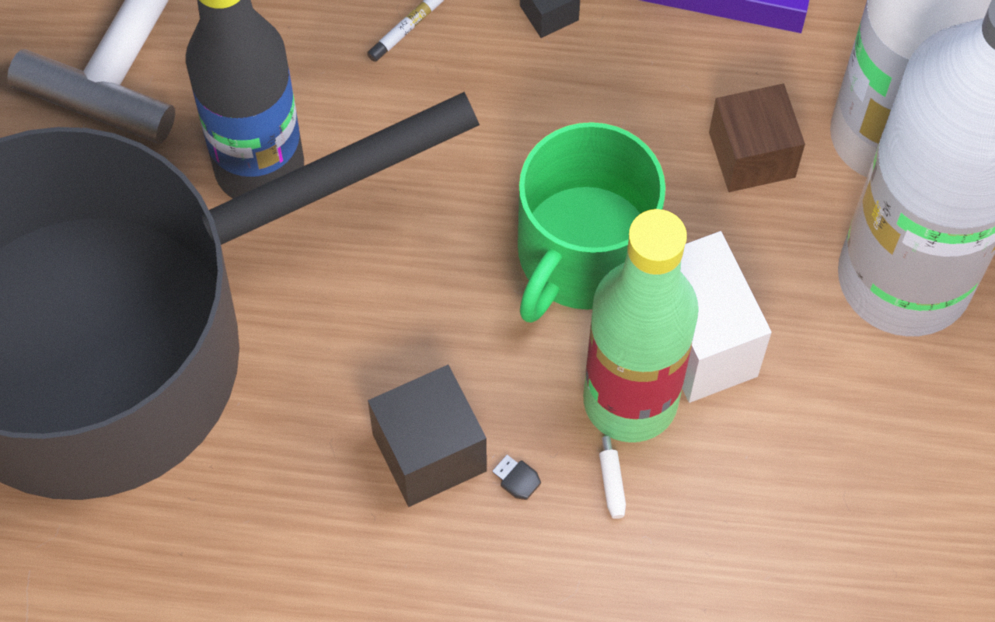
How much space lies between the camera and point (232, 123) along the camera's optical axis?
1.260 metres

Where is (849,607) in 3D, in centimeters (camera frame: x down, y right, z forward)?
(17.8, 21.1, 125.0)

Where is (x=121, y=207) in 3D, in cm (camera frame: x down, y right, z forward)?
(-6.6, -24.0, 133.2)

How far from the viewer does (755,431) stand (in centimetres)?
129.6

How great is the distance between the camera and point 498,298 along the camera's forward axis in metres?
1.333

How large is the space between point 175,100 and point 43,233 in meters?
0.128

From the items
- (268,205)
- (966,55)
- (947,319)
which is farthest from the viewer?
(947,319)

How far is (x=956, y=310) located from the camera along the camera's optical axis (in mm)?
1304

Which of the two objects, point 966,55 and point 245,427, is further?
point 245,427

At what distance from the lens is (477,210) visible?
4.457ft

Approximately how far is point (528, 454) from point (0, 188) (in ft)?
1.200

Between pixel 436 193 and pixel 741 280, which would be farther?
pixel 436 193

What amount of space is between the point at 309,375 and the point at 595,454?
0.187 meters

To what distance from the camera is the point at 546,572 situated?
1.259 meters

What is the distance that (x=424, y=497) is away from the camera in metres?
1.274

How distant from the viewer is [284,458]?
128.8 cm

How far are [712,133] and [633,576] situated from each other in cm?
30.6
